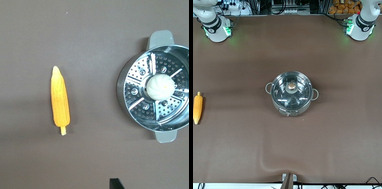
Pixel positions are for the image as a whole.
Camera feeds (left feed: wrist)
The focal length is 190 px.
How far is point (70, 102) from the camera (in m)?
0.594
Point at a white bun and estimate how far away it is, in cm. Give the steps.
Location: (159, 87)
Opposite edges: (160, 74), (160, 100)
Apparent size = 100 − 74 = 26 px
Real size ≈ 7.8 cm
Depth = focal length × real size / apparent size = 190 × 7.8 / 26 = 57.0 cm
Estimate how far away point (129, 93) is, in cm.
58.8
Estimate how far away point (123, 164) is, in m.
0.630
